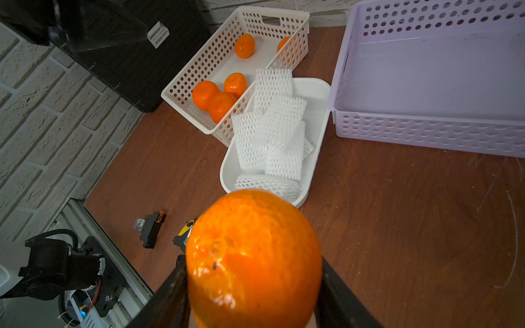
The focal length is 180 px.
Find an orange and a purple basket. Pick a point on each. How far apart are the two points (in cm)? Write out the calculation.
Orange: pixel (254, 260), depth: about 6.6 cm
Purple basket: pixel (429, 81), depth: about 32.2 cm
Gap across the image: about 34.9 cm
Depth gap = 32.2 - 6.6 = 25.6 cm
Distance = sqrt(gap across the image^2 + depth gap^2) = sqrt(34.9^2 + 25.6^2) = 43.3 cm
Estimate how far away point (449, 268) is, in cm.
22.7
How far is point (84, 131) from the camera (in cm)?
57.8
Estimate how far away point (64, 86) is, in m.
0.52
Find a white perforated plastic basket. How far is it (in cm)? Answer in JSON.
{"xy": [270, 24], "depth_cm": 50.4}
